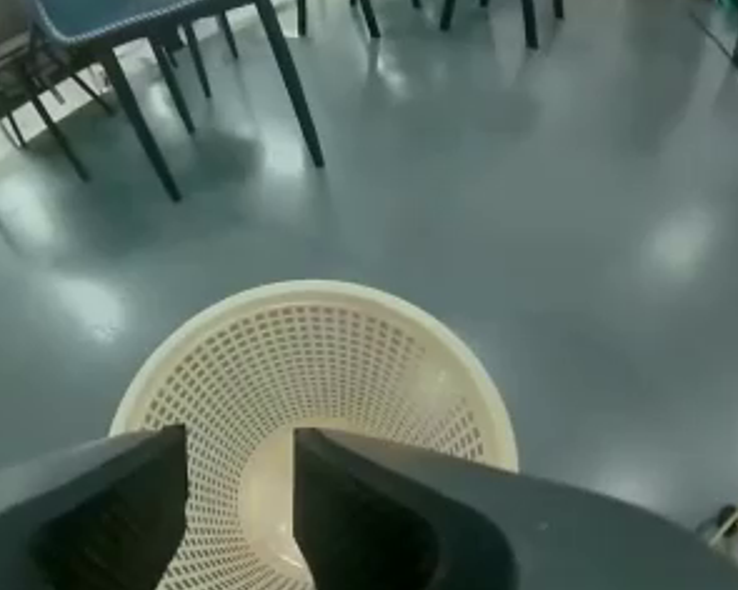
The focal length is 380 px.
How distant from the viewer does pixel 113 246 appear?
0.731m

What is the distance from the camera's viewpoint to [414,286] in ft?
2.180

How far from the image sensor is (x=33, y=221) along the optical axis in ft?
2.662

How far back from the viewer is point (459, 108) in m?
0.993

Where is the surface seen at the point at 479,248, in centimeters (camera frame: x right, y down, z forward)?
(20.0, -8.0, 71.0)

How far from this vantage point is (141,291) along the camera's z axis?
0.656m

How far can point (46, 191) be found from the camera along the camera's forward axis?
0.896m

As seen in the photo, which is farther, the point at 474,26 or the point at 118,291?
the point at 474,26

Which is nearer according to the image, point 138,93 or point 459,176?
point 459,176

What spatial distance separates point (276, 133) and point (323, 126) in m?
0.133

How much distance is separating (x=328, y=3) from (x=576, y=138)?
5.351 ft

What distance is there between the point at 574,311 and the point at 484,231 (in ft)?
0.698

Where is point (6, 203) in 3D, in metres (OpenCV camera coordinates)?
(-1.236, -0.297, 0.880)

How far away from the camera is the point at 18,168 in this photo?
101.1 cm

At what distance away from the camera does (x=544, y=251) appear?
0.708 m

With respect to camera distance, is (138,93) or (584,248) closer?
(584,248)

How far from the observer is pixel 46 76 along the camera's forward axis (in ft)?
3.391

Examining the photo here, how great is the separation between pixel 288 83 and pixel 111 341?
0.619 m

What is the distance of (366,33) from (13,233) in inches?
60.82

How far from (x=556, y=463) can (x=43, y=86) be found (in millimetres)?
2057

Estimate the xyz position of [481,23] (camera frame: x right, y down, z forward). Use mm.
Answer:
(543, -1086, 1408)

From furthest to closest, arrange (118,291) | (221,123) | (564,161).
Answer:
(221,123) > (564,161) > (118,291)

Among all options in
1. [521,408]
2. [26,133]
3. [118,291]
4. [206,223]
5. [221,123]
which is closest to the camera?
[521,408]
